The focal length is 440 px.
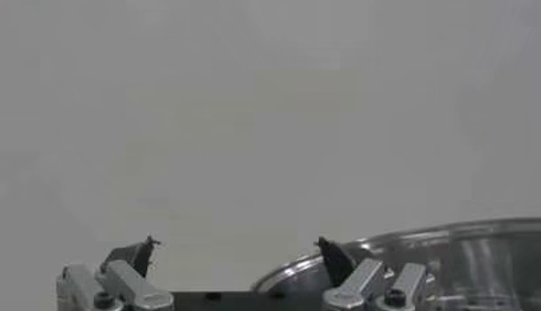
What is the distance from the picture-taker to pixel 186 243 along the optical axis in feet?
1.918

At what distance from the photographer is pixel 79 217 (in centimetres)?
54.0

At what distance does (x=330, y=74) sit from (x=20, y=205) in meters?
0.453

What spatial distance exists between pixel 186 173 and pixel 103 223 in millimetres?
125

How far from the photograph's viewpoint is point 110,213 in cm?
55.1

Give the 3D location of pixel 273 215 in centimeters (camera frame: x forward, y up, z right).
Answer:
(61.9, -8.2, 0.2)

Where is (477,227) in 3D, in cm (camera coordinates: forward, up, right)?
(45.9, -7.0, 20.0)

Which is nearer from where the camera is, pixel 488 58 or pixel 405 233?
pixel 405 233

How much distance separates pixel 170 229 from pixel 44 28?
0.989 feet

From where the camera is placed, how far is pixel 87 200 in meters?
0.544

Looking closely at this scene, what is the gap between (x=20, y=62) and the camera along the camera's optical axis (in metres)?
0.505

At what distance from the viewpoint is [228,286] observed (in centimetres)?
60.7

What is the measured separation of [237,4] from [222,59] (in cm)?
7.5

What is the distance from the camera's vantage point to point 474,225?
1.513 ft

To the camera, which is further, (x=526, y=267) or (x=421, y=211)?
(x=421, y=211)

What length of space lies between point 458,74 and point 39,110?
0.611 metres

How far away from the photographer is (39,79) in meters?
0.511

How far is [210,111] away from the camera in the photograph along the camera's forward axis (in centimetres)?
58.3

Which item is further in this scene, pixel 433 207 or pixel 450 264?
pixel 433 207

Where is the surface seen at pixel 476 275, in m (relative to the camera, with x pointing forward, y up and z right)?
(0.462, -0.117, 0.199)

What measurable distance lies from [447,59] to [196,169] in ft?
1.392
